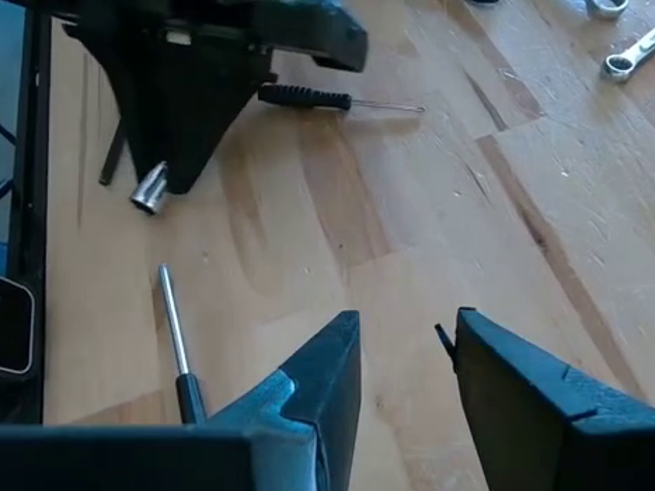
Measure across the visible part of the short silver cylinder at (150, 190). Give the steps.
Physical span ≈ 2.7 cm
Endpoints: (141, 210), (165, 163)
Apparent span = √((165 − 141)² + (210 − 163)²) = 53 px
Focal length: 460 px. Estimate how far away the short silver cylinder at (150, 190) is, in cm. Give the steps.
Distance from the camera = focal length × physical span ÷ apparent span = 460 × 2.7 ÷ 53 = 23.4 cm
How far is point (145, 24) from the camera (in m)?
0.221
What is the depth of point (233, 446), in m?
0.034
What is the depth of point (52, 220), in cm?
24.5
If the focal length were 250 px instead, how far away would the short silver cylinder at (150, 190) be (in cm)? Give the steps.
Distance from the camera = focal length × physical span ÷ apparent span = 250 × 2.7 ÷ 53 = 12.7 cm
